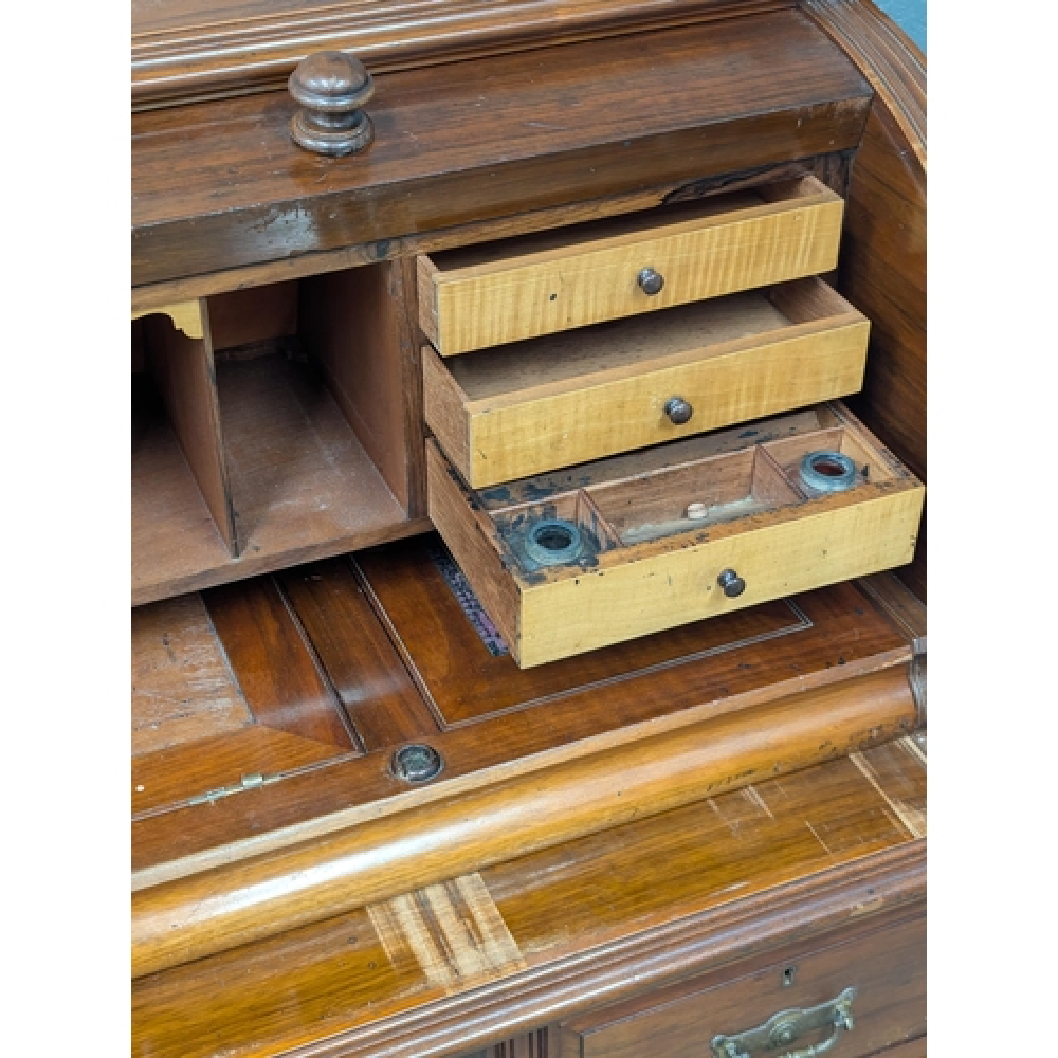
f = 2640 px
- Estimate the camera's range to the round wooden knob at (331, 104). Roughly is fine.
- 155cm
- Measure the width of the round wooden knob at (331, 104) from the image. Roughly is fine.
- 5cm
